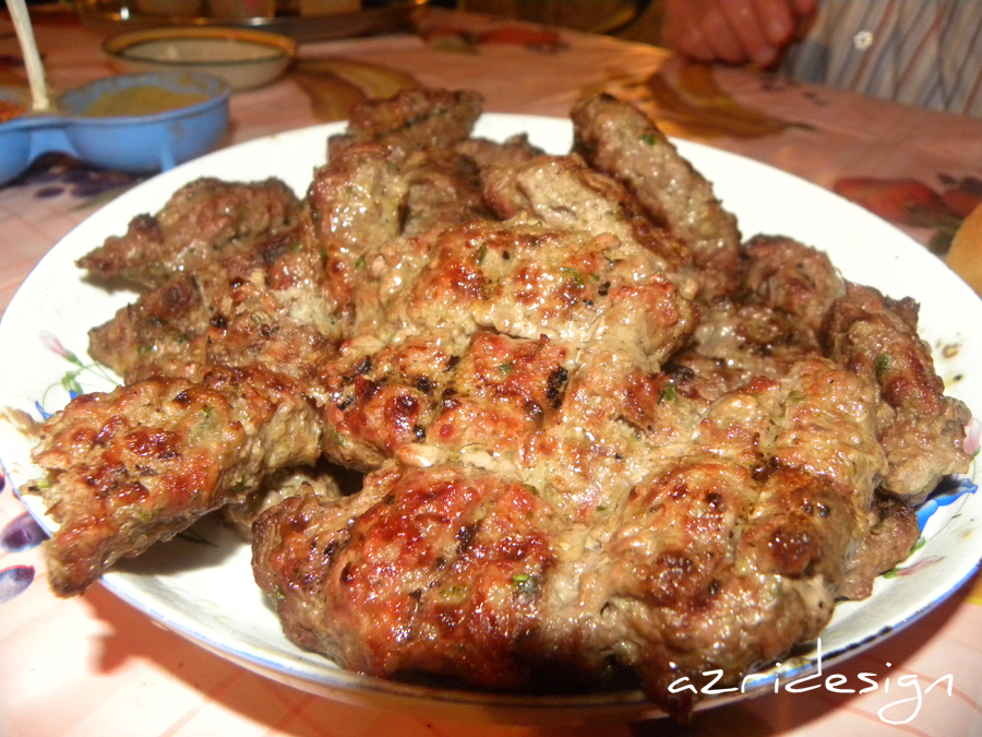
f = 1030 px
- In the real world, how long is the ceramic bowl at pixel (205, 52), in metres? Answer in a sentence.
- I'd put the ceramic bowl at pixel (205, 52) at 0.125 m.
